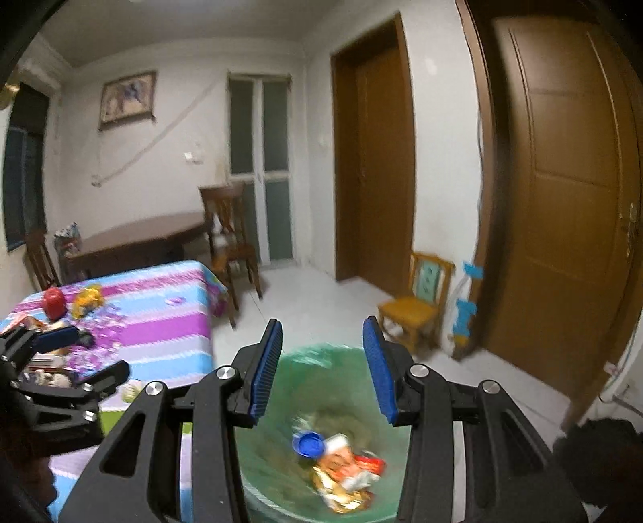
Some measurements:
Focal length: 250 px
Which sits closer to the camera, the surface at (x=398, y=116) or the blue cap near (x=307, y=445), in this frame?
the blue cap near (x=307, y=445)
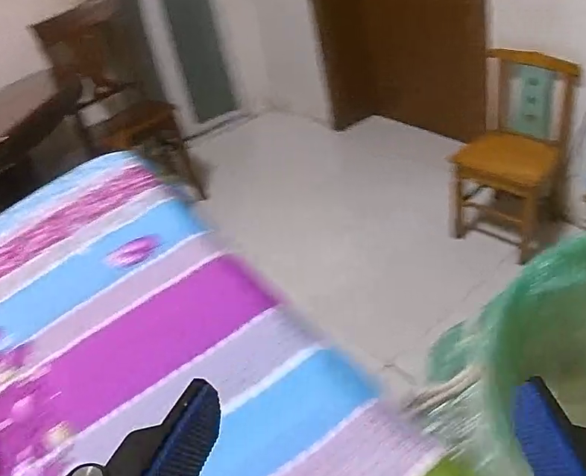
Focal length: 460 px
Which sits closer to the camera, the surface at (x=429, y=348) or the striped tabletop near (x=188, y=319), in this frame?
the striped tabletop near (x=188, y=319)
